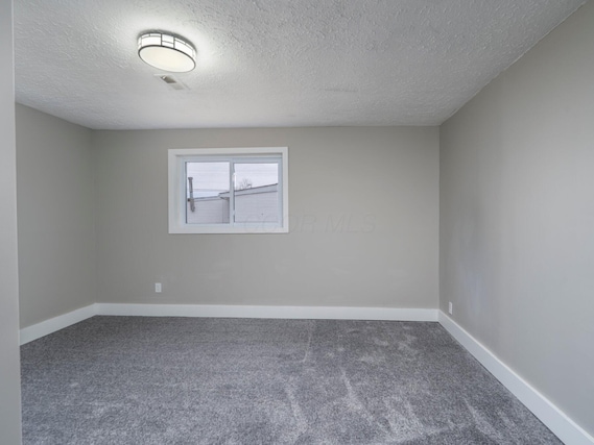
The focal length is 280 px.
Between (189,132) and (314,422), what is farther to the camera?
(189,132)

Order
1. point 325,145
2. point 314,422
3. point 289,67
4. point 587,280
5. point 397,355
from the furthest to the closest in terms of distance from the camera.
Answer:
point 325,145, point 397,355, point 289,67, point 314,422, point 587,280

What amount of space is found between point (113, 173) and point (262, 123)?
6.74 feet

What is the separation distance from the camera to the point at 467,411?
1738 mm

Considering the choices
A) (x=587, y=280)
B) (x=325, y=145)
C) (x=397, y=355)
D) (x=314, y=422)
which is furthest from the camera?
(x=325, y=145)

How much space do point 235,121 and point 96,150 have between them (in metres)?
1.93

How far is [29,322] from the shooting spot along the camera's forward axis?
9.66 ft

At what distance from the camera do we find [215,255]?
11.7ft

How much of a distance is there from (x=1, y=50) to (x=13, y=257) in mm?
652

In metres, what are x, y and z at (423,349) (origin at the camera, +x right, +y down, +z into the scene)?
(1.20, 1.21, 2.55)

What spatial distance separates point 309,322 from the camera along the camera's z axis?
10.7ft

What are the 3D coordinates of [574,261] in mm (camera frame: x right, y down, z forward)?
(1502, 210, 1417)

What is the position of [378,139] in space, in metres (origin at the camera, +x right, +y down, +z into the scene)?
(1.00, -1.02, 3.32)

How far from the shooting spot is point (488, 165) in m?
2.21

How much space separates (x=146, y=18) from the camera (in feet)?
5.09

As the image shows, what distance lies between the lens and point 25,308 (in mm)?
2902

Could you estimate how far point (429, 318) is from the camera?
3222 mm

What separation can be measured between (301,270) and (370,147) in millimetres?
1739

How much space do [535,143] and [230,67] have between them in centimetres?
213

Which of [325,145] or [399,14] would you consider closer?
[399,14]

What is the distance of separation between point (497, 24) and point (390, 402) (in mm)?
2424

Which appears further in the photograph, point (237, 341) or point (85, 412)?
point (237, 341)

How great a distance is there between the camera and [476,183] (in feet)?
7.86
